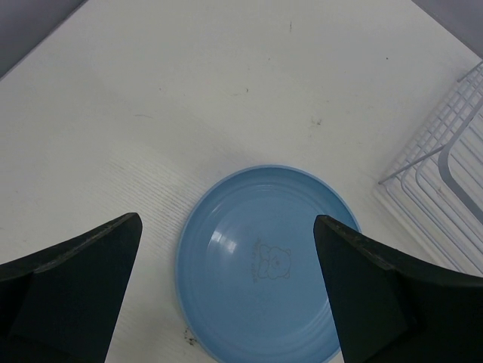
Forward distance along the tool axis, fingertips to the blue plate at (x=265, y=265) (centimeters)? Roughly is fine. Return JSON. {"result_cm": 5}
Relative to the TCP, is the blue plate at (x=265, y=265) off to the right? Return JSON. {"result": true}
